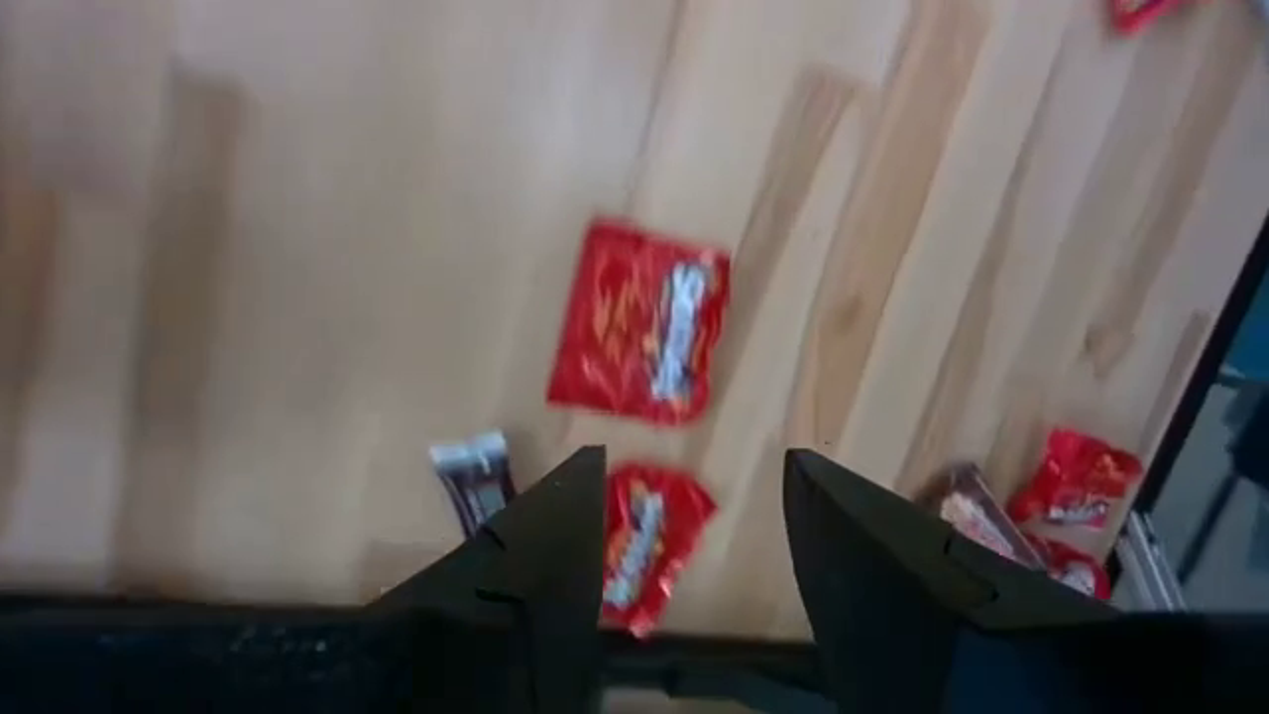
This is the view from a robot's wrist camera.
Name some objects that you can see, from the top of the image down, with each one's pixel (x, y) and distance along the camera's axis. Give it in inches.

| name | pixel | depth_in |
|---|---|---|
| red snack packet | [643, 324] | 10.9 |
| dark chocolate bar wrapper | [474, 473] | 10.6 |
| red snack packet | [1079, 478] | 13.9 |
| dark chocolate bar wrapper | [962, 478] | 13.8 |
| red snack packet | [657, 516] | 11.8 |

